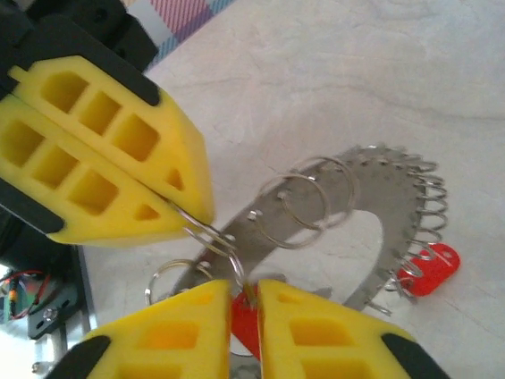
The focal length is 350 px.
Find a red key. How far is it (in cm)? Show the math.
Location: (438, 269)
Edge pixels: (406, 289), (452, 249)
Span in the image = √((452 − 406)² + (289 − 249)²) = 61 px
Physical span ≈ 4.0 cm
Distance from the camera = focal length × physical span ÷ span in the image = 350 × 4.0 ÷ 61 = 23.0 cm
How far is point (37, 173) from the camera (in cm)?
9.3
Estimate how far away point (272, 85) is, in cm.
42.3
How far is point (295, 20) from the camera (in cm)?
47.7
